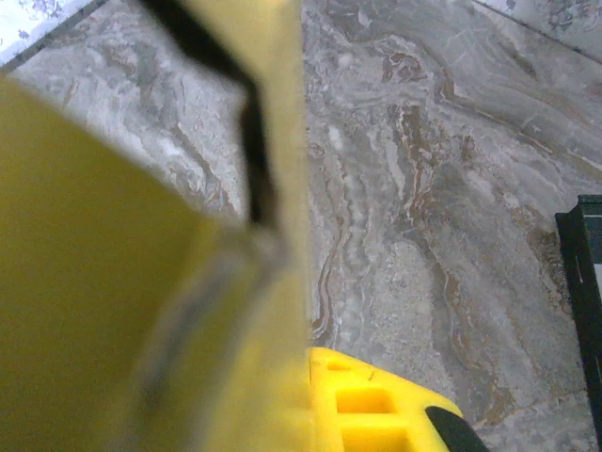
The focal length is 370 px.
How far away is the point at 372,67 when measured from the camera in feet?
1.42

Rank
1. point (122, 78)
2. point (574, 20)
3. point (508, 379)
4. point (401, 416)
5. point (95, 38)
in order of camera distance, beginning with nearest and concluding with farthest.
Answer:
point (401, 416) < point (508, 379) < point (574, 20) < point (122, 78) < point (95, 38)

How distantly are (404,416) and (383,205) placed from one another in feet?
1.05

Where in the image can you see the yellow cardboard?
(113, 264)

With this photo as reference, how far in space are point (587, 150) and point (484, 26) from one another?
188mm

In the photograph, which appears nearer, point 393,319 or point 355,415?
point 355,415

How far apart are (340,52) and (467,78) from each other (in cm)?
15.2

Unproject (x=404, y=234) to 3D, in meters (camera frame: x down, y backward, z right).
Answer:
(0.007, -0.355, 0.099)

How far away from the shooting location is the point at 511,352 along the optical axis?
30.5 cm

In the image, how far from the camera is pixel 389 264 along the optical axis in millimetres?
347

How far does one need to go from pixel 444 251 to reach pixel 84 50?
0.56 meters

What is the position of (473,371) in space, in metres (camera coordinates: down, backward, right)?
(0.121, -0.304, 0.143)

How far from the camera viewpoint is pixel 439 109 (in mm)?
399

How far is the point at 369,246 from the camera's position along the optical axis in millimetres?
356

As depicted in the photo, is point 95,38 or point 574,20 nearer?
point 574,20

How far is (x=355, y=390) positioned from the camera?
7.1 cm

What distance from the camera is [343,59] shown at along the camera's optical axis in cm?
44.4

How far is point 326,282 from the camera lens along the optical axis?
0.35 metres
